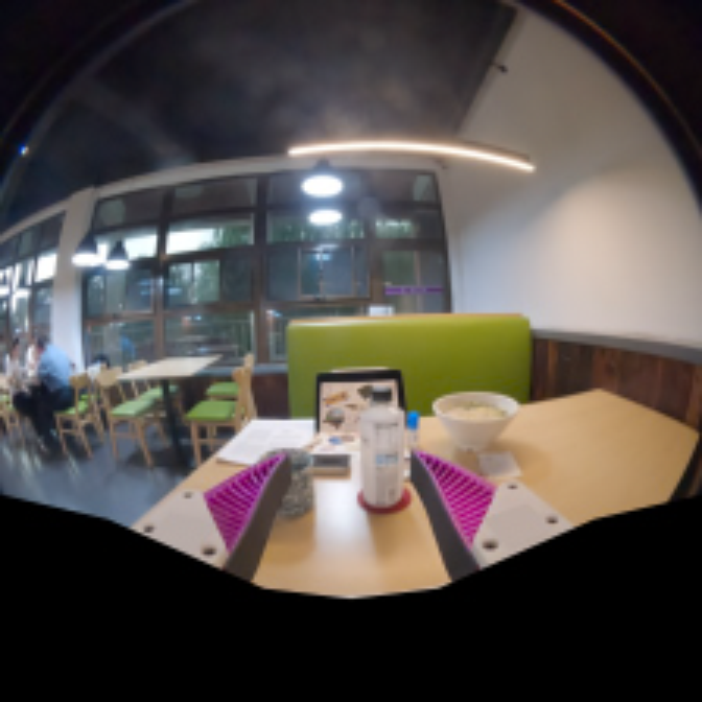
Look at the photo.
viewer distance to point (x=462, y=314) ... 1.33 metres
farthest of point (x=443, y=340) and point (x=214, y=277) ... Point (x=214, y=277)
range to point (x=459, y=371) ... 1.30 metres
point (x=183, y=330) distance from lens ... 2.88 metres
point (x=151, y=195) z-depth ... 2.43 metres
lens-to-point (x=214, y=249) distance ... 2.89 metres
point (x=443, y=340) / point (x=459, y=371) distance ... 0.18 metres
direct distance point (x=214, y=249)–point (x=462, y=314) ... 2.94 metres
